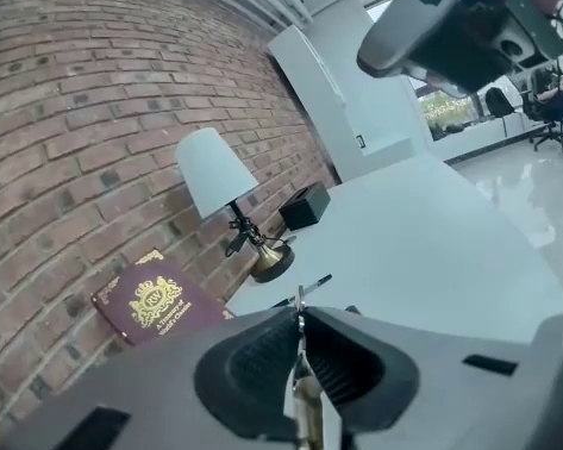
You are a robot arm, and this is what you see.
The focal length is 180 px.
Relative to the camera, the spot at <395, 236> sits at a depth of 0.314 m.
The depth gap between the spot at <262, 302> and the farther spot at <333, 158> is 0.918 m.
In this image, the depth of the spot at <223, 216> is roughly 0.528 m.
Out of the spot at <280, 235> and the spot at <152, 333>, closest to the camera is the spot at <152, 333>.
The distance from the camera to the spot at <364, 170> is 1.230 m.
